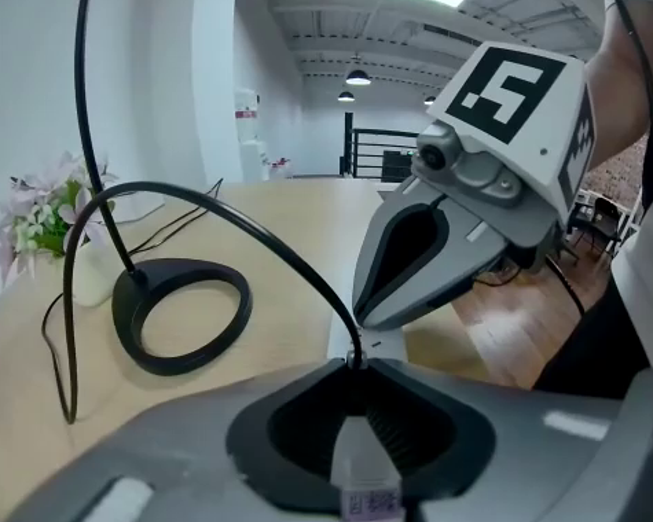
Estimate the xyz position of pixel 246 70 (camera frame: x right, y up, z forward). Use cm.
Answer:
(-85.2, 190.7, 158.8)

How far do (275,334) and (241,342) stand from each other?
3.2 centimetres

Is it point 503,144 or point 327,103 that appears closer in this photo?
point 503,144

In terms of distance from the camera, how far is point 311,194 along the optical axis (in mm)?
532

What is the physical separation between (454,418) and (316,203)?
0.47 m

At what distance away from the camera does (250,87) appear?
1749 millimetres

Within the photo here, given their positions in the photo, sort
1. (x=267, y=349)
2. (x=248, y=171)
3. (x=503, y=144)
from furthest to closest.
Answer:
1. (x=248, y=171)
2. (x=267, y=349)
3. (x=503, y=144)

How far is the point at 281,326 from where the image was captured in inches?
7.66

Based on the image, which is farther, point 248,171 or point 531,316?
point 248,171

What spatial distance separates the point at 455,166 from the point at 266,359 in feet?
0.65

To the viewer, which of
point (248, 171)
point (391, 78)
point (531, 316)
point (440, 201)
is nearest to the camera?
point (440, 201)

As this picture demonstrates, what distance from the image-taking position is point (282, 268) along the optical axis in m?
0.27

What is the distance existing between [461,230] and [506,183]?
0.04 metres

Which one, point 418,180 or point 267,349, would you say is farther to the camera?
point 267,349

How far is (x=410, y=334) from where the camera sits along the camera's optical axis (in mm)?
178

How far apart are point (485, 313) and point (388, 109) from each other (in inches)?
179.41

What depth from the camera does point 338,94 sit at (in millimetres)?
3661

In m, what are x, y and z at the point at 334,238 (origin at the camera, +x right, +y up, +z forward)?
(0.013, 0.037, 0.334)

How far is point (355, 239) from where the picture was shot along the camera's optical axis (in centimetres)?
32.8

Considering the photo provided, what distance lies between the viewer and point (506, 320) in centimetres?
107.5

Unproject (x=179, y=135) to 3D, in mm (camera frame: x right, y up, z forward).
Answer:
(-711, 584, 790)

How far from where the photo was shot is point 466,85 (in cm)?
7.8

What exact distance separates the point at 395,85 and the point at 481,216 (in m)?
5.28
